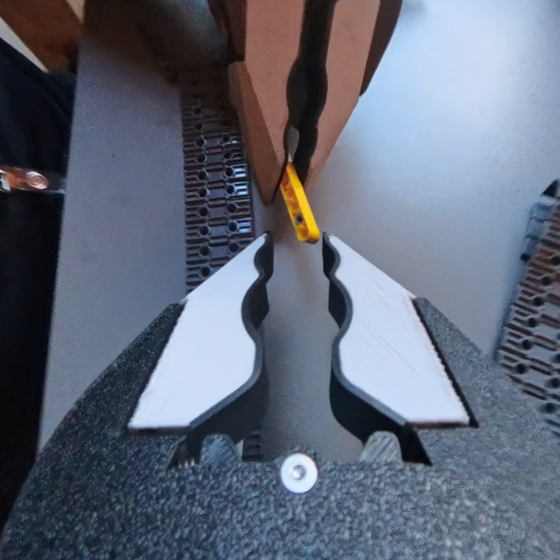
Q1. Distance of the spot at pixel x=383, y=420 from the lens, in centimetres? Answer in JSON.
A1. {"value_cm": 6.5}

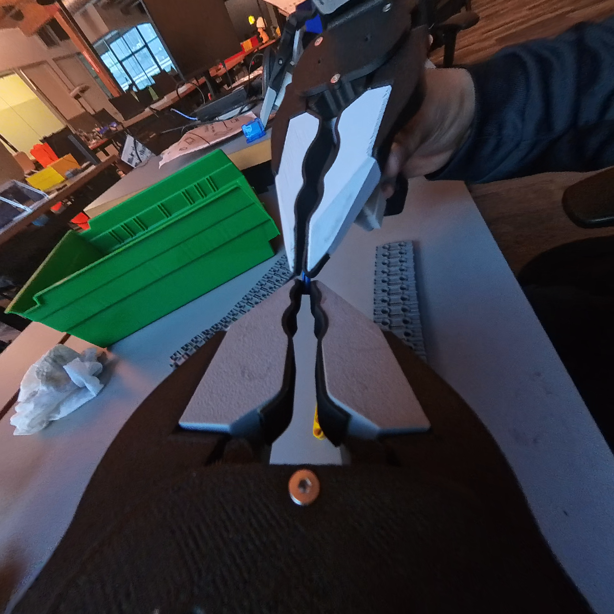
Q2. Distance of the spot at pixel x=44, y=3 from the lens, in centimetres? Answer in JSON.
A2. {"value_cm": 308.5}

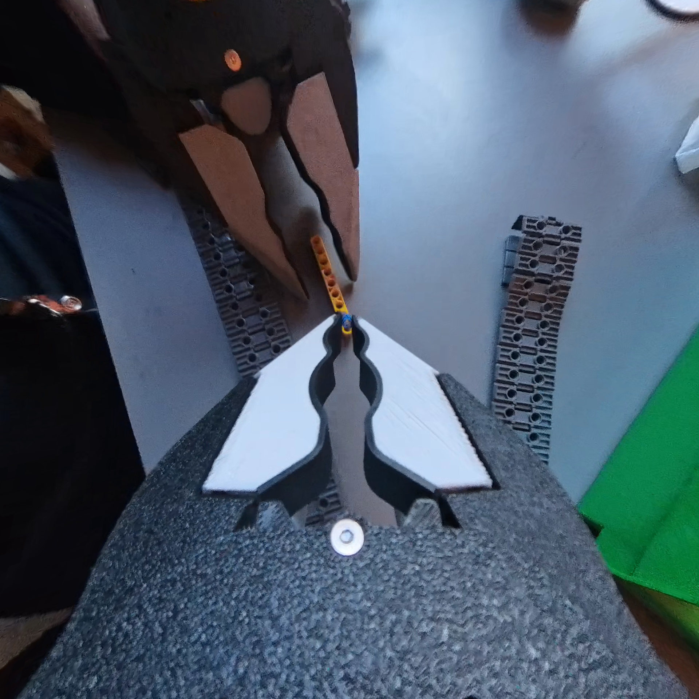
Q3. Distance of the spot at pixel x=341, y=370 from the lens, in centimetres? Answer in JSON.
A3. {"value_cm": 19.2}

